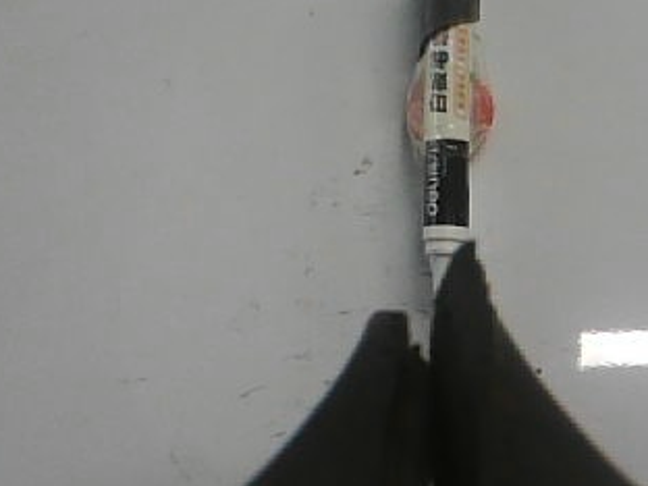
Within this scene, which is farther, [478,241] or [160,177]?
[160,177]

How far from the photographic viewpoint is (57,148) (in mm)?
370

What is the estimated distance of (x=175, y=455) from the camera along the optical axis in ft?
1.132

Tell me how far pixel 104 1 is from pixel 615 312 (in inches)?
8.36

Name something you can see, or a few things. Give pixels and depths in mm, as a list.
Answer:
- marker (447, 79): 323 mm

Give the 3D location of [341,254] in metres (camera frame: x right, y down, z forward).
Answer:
(0.006, 0.004, 0.347)

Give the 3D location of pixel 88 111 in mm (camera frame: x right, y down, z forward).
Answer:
(-83, -47, 370)

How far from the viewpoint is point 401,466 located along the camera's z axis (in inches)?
3.71

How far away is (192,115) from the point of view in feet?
1.193

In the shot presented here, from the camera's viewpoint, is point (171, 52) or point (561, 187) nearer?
point (561, 187)

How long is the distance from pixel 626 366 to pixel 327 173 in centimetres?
11.9

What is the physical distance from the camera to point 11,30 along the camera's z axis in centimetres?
38.0

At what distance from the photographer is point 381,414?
97 millimetres

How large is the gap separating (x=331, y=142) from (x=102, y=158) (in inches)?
3.16

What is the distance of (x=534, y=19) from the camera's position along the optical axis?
348 millimetres

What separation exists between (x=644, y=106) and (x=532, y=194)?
49 millimetres

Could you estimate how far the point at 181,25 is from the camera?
14.56 inches

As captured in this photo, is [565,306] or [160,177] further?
[160,177]
